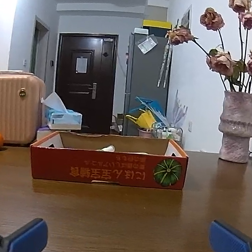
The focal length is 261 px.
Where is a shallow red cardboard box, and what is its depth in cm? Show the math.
Position in the image: (108, 165)
Edges: (30, 153), (187, 166)
Size in the image = √((187 − 30)² + (166 − 153)²) = 158 px
Physical size ≈ 31.8 cm
Depth = focal length × physical size ÷ size in the image = 261 × 31.8 ÷ 158 = 52.5 cm
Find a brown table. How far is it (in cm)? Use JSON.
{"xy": [129, 209], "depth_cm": 42.1}
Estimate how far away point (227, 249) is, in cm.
11.0
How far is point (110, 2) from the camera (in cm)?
413.6
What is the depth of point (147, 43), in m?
3.10
